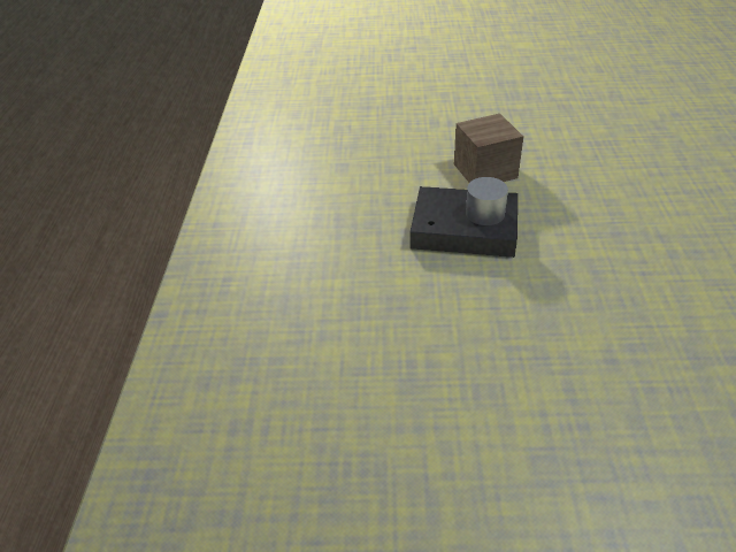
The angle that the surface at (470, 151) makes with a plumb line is 0°.
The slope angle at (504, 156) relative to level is 90°.
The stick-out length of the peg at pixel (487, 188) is 2.0 cm.
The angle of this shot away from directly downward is 47°.
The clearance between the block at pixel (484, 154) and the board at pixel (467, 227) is 2.0 cm.
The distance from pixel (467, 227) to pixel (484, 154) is 6.5 cm.
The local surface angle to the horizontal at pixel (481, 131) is 0°.
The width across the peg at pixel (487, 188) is 2.5 cm.
